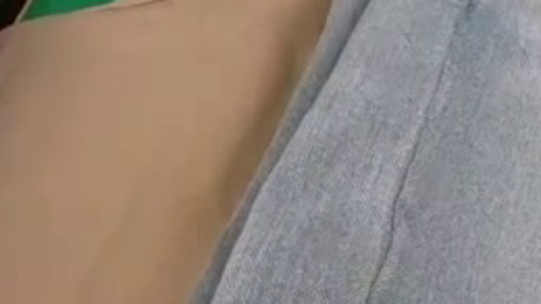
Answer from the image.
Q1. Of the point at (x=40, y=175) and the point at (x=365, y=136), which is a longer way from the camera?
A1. point at (x=40, y=175)

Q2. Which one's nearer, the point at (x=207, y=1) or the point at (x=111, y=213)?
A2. point at (x=111, y=213)

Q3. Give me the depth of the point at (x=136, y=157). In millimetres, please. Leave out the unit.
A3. 243

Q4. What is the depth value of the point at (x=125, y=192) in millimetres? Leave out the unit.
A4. 233

